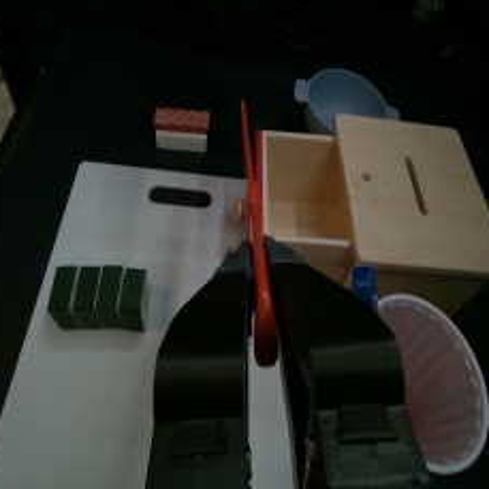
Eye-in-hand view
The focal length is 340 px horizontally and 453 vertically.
Which of the two, the wooden box near 385,188 or the red striped toy near 186,127, is further from the camera?
A: the wooden box B: the red striped toy
B
From the camera, how far is the sushi roll near 97,295?
A: 44 in B: 12 in C: 82 in D: 23 in
B
What size is the red striped toy near 186,127 along its longest edge, in inches?
3 in
The white cutting board near 118,221 and the blue-grey bowl near 349,92: which is further from the camera?
A: the white cutting board B: the blue-grey bowl
B
